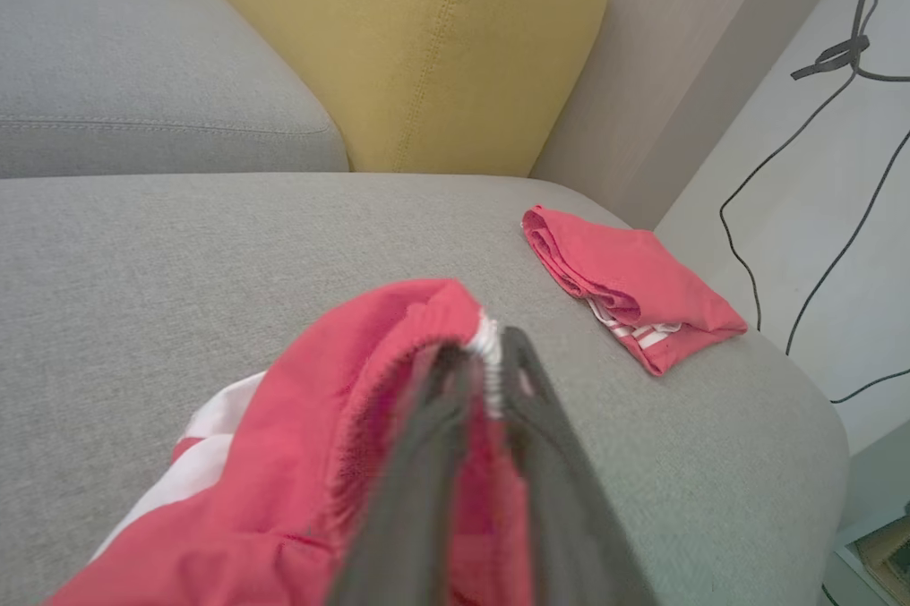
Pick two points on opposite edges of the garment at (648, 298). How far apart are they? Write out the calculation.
Actual span ≈ 18.2 cm
Edges: (556, 210), (700, 348)
Span in pixels = √((700 − 556)² + (348 − 210)²) = 199 px
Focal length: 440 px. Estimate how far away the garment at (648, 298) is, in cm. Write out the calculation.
Distance from the camera = focal length × actual span / span in pixels = 440 × 18.2 / 199 = 40.2 cm
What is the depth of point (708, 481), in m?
0.283
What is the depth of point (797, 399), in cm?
42.0
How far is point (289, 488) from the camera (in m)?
0.125
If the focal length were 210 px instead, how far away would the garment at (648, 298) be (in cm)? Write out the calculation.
Distance from the camera = focal length × actual span / span in pixels = 210 × 18.2 / 199 = 19.2 cm
